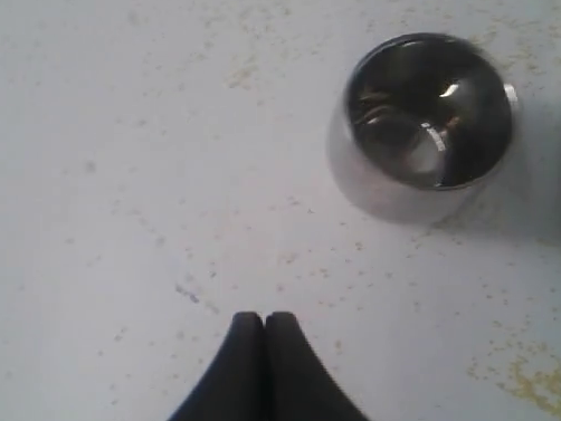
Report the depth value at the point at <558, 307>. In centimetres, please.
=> It's about 27.7 cm away.
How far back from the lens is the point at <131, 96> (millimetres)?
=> Somewhere near 304 mm.
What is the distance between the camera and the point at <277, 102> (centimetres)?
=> Estimated at 30.3 cm.
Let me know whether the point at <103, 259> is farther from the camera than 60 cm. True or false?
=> False
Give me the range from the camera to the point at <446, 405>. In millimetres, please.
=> It's roughly 266 mm from the lens.
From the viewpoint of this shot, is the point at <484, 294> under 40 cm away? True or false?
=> True
